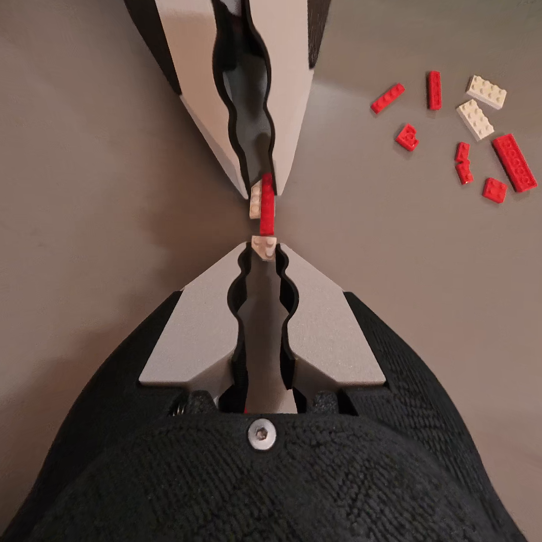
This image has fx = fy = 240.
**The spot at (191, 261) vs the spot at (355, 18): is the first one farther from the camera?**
no

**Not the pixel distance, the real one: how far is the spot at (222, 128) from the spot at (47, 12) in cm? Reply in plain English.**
In the real scene, the spot at (222, 128) and the spot at (47, 12) are separated by 17.0 cm, point to point.

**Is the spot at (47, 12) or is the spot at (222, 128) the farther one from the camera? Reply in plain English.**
As for the spot at (47, 12) and the spot at (222, 128), the farther away is the spot at (47, 12).

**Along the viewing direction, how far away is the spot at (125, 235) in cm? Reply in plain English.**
The estimated depth of the spot at (125, 235) from the camera is 15.3 cm.

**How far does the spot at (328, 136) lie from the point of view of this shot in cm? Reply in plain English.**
Measured from the camera, the spot at (328, 136) is 18.3 cm away.

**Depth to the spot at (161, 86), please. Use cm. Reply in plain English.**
The distance between the camera and the spot at (161, 86) comes out to 16.8 cm.

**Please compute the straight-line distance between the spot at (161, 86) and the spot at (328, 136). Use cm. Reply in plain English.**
The spot at (328, 136) lies at a distance from the spot at (161, 86) of about 12.6 cm.

